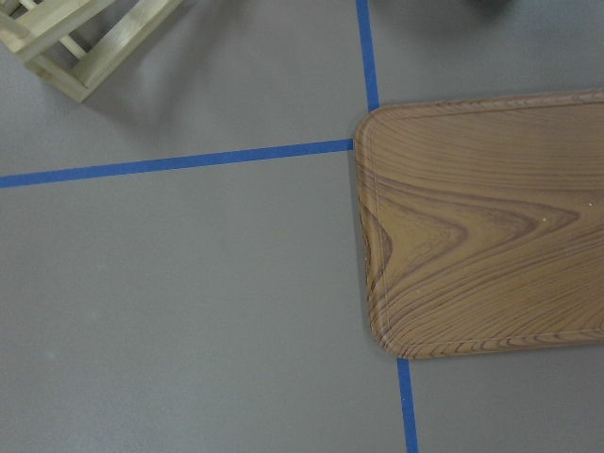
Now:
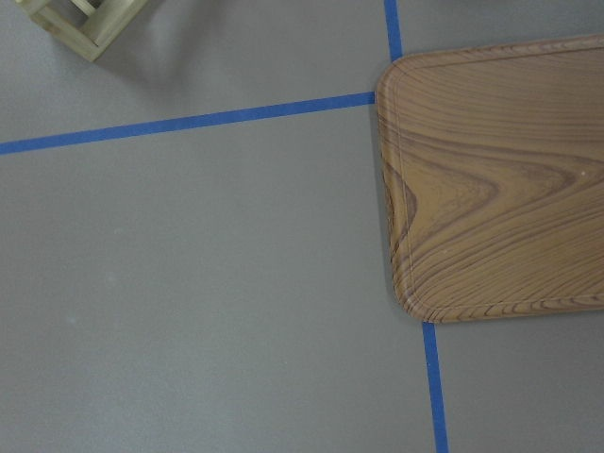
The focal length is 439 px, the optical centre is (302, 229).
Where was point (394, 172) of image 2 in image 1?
[370, 215]
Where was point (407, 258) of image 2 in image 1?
[383, 297]
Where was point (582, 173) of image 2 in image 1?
[543, 219]
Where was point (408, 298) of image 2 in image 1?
[383, 335]
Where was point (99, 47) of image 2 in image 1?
[88, 89]
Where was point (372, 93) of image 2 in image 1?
[350, 140]
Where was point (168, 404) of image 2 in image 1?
[147, 440]
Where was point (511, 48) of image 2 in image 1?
[479, 103]
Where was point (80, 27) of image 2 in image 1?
[71, 70]
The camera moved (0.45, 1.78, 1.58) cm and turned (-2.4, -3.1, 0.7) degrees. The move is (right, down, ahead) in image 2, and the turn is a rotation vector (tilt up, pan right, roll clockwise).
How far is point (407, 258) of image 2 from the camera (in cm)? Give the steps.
In image 1: (383, 297)
Lens distortion: small
With the camera's turn undone = (383, 297) rotated by (2.4, 3.1, -0.7) degrees = (408, 278)
Parallax in y = 278 − 258 = 20 px
Pixels from centre = 278 − 229 = 49 px
Depth = (focal length × move down − pixels from centre × move ahead) ÷ parallax = (439 × 1.78 − 49 × 1.58) ÷ 20 = (781.42 − 77.42) ÷ 20 = 704 ÷ 20 = 35.2 cm
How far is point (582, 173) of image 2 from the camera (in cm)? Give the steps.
In image 1: (543, 219)
Lens distortion: small
With the camera's turn undone = (543, 219) rotated by (2.4, 3.1, -0.7) degrees = (575, 197)
Parallax in y = 197 − 173 = 24 px
Pixels from centre = 197 − 229 = -32 px
Depth = (focal length × move down − pixels from centre × move ahead) ÷ parallax = (439 × 1.78 − (-32) × 1.58) ÷ 24 = (781.42 − (-50.56)) ÷ 24 = 831.98 ÷ 24 = 34.7 cm
